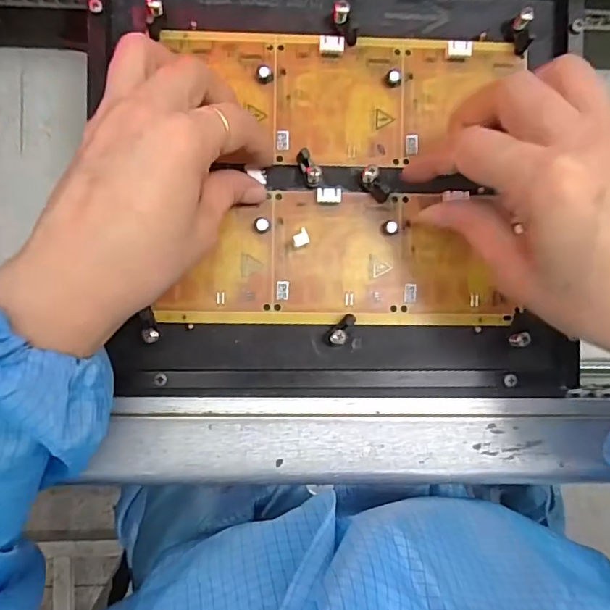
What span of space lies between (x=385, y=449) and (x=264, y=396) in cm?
7.3

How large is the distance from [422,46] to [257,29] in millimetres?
92

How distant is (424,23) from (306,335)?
186 mm

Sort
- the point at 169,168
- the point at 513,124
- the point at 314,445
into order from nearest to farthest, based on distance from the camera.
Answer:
1. the point at 169,168
2. the point at 513,124
3. the point at 314,445

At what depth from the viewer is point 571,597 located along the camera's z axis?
21.2 centimetres

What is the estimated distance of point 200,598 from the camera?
0.211m

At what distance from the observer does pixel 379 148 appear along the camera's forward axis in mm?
292

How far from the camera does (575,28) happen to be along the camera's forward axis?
0.297 meters

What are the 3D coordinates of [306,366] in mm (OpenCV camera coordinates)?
(0, 35, 288)

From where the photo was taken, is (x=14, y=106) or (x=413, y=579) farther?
(x=14, y=106)

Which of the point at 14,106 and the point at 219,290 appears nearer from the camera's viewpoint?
the point at 219,290

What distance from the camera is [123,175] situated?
0.197m

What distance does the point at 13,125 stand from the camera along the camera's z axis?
0.372 metres

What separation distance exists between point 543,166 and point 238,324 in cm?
16.4

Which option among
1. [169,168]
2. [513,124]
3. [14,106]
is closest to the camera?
[169,168]

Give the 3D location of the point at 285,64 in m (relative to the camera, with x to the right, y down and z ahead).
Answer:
(-0.012, -0.132, 0.287)

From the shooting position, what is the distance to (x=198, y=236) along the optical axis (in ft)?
0.747

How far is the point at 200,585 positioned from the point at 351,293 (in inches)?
6.47

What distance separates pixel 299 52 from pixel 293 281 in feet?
0.413

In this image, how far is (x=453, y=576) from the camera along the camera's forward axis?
211 millimetres

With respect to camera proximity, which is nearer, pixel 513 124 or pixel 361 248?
pixel 513 124

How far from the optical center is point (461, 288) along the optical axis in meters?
0.296

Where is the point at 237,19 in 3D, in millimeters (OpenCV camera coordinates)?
(-38, -157, 287)
